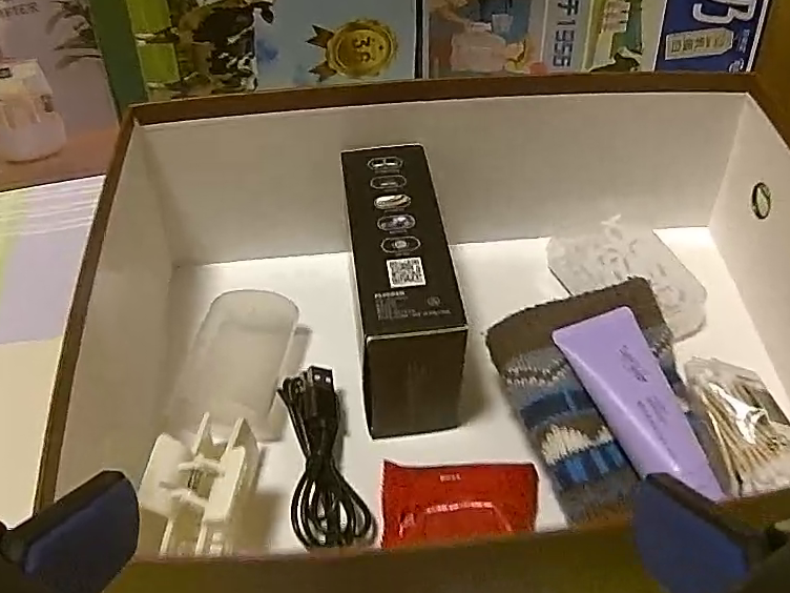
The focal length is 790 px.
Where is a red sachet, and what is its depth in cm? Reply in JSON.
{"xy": [468, 497], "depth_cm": 33.1}
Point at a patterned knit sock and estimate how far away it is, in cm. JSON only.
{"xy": [590, 474], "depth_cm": 33.0}
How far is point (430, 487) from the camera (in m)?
0.339
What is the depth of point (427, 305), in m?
0.334
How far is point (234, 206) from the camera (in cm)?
43.2
